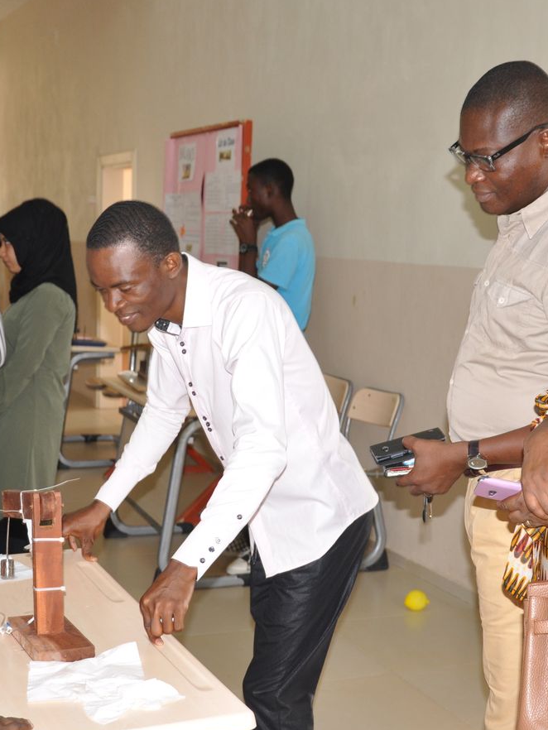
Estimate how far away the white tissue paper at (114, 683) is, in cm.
165.9
